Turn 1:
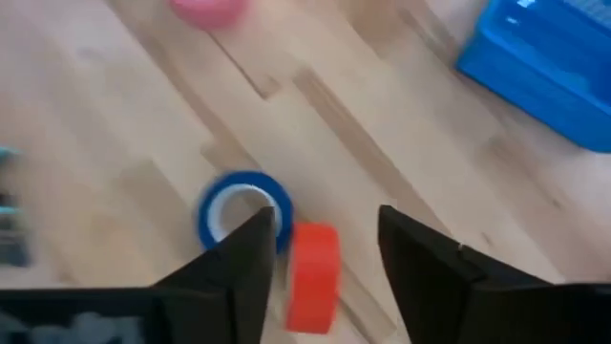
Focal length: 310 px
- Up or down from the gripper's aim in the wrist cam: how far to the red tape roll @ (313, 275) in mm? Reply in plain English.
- Jog 50 millimeters down.
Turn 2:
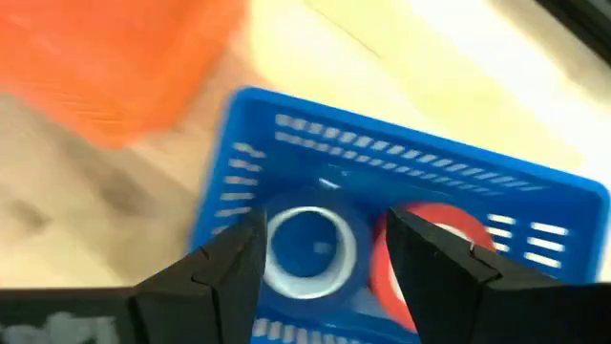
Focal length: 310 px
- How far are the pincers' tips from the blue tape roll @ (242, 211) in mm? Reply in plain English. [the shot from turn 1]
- I estimate 119 millimeters.
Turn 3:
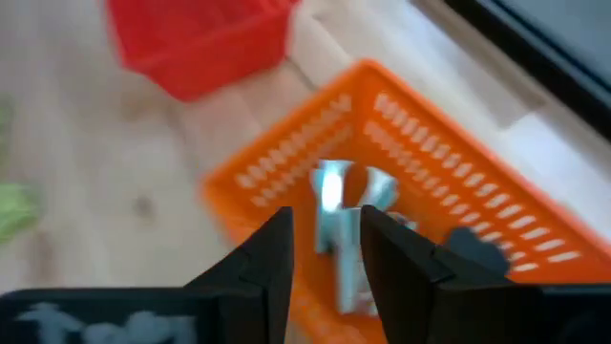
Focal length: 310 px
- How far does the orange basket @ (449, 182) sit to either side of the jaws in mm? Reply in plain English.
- Maybe 69 millimeters to the right.
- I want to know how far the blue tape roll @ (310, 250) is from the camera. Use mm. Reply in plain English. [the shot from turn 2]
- About 169 millimeters from the camera.
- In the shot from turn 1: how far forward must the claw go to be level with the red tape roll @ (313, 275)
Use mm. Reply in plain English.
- About 35 millimeters.
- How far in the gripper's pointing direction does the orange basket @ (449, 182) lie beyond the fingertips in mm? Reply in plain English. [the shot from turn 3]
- Something like 62 millimeters.
